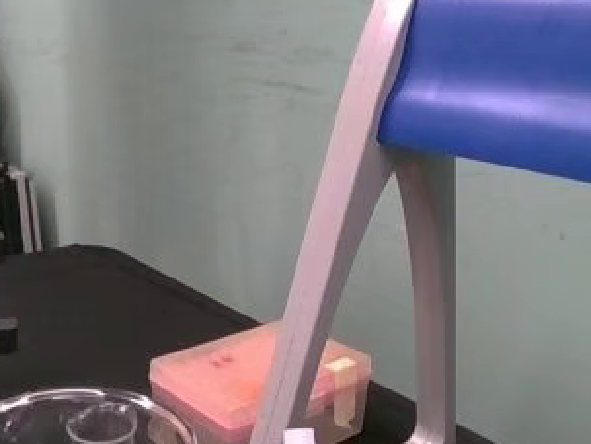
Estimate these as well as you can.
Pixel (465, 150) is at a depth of 31.3 cm.
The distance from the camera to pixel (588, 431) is 74.3 cm.
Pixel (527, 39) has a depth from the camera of 30.0 cm.
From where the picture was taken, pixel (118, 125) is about 141.6 cm away.
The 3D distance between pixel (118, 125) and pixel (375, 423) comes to 103.4 cm.
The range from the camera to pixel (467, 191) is 81.6 cm.
